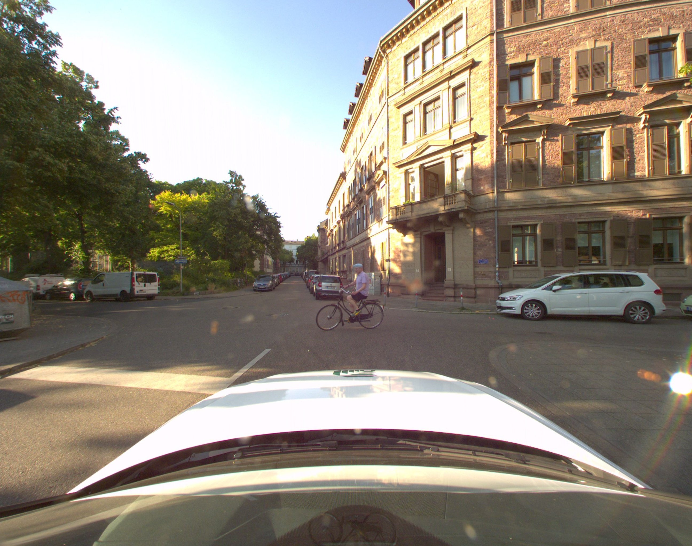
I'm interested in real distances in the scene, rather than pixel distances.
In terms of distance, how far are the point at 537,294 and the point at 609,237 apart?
20.7 feet

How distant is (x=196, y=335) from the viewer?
6507mm

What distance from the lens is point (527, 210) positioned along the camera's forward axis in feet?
40.3

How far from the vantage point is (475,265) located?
523 inches

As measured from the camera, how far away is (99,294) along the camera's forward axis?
17.1 meters

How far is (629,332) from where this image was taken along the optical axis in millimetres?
6643

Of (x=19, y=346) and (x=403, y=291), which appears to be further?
(x=403, y=291)

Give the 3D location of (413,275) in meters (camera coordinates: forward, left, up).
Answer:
(15.83, -3.80, -0.22)

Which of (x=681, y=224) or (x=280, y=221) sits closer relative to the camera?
(x=681, y=224)

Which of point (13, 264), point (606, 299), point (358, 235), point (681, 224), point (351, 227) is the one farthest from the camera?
point (13, 264)

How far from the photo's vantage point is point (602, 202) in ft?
37.6

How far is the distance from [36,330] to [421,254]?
15.8 m

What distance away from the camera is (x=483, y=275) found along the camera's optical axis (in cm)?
1300

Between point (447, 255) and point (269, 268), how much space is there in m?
60.5

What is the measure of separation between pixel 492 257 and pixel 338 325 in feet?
31.2

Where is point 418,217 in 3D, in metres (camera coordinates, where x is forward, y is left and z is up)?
(14.16, -3.72, 2.94)

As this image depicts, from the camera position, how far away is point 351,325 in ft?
23.4

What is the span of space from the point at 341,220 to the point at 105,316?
2735 cm

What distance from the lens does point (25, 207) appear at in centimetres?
1842

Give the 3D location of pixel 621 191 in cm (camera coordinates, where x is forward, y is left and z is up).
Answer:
(1142, -1195, 347)

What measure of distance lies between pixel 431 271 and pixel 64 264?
35744 mm

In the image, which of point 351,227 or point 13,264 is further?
point 13,264

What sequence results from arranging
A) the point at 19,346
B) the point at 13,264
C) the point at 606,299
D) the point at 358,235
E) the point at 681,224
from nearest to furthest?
1. the point at 19,346
2. the point at 606,299
3. the point at 681,224
4. the point at 358,235
5. the point at 13,264
